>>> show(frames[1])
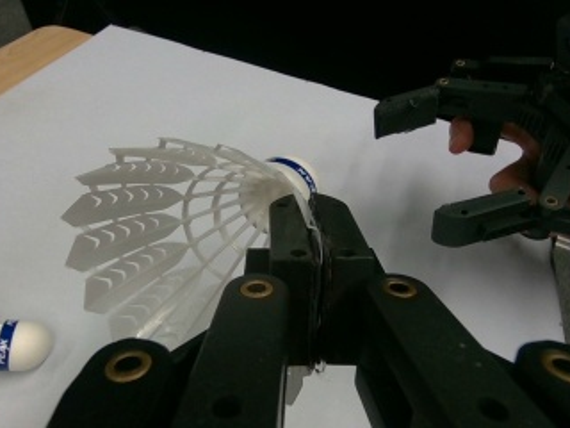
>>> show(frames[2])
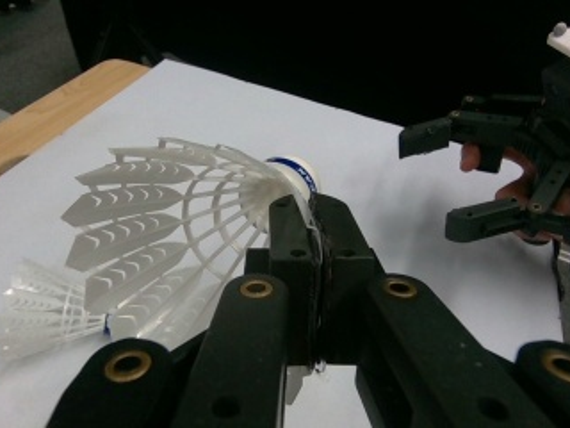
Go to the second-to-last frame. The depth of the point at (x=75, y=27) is 1290 millimeters.
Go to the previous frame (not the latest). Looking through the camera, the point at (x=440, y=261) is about 294 millimeters away.
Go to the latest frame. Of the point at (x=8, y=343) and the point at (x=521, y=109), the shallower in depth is the point at (x=8, y=343).
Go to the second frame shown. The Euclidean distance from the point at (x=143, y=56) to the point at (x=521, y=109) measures 1478 millimeters.
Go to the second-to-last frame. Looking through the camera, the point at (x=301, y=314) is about 80 millimeters away.
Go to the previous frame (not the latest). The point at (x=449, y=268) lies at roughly 292 millimeters from the camera.
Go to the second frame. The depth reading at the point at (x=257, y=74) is 1208 millimeters.
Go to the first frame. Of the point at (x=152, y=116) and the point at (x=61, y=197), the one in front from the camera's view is the point at (x=61, y=197).
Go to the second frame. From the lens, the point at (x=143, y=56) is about 1462 millimeters away.
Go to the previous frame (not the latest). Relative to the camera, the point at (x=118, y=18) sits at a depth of 1328 millimeters.
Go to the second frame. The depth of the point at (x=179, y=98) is 470 millimeters.
